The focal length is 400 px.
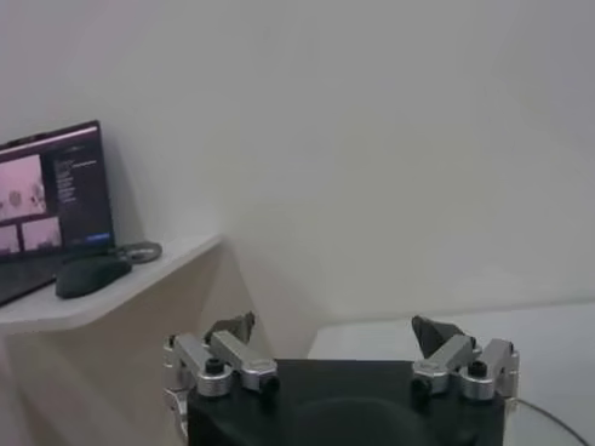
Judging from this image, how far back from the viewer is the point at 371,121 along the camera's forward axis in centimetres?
66.2

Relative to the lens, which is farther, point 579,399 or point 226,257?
point 226,257

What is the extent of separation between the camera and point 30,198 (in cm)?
84.3

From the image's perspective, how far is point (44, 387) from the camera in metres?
1.026

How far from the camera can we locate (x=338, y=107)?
0.674 meters

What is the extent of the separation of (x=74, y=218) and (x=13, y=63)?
1.172 ft

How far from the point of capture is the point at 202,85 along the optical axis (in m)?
0.740

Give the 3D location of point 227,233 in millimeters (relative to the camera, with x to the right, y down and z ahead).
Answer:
(-136, 20, 787)

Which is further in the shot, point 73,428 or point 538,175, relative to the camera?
point 73,428

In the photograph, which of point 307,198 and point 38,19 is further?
point 38,19

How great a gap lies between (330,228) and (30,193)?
622 millimetres

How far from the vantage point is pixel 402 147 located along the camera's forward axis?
2.148 feet

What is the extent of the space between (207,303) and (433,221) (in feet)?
1.574

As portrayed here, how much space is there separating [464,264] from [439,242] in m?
0.056

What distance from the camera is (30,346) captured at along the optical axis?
1012 millimetres

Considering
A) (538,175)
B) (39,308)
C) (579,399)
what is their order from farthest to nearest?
(538,175) > (39,308) > (579,399)

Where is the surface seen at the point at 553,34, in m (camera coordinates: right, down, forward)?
(0.374, -0.276, 0.559)

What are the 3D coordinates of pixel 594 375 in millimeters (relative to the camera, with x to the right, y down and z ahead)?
(353, 180, 449)

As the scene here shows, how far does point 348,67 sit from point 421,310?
43.8 centimetres

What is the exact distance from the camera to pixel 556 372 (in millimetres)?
470

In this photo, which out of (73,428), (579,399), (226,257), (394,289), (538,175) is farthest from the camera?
(73,428)

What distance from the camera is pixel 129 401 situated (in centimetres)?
96.1

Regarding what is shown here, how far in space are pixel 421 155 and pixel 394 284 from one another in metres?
0.230
